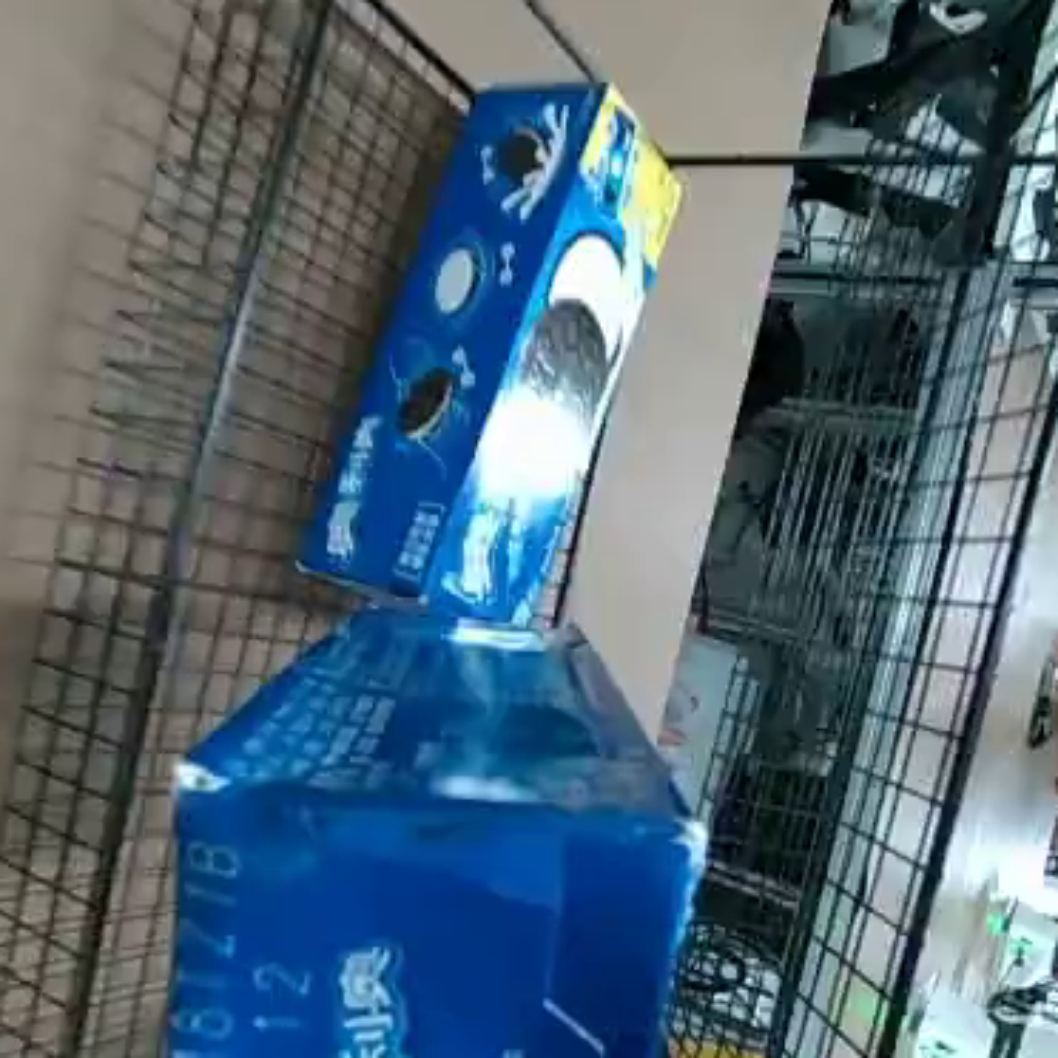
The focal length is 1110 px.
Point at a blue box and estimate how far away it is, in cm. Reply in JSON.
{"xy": [496, 365], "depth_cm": 32.9}
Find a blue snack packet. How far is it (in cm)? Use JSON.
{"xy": [408, 959], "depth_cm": 8.9}
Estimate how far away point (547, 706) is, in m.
0.12
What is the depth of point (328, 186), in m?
0.34
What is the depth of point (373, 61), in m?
0.34
